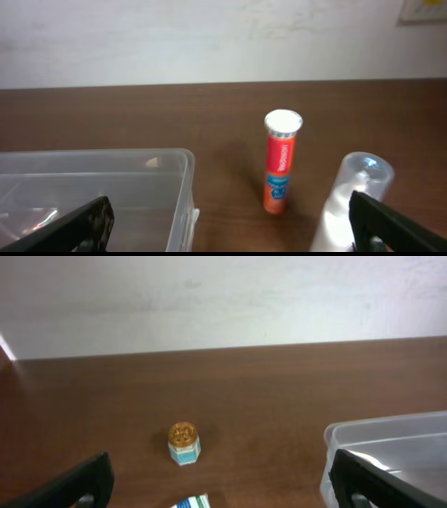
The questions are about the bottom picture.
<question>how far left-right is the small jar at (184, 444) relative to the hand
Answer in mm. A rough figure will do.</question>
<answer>Left by 52 mm</answer>
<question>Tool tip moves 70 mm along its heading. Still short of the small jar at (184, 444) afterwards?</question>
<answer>Yes</answer>
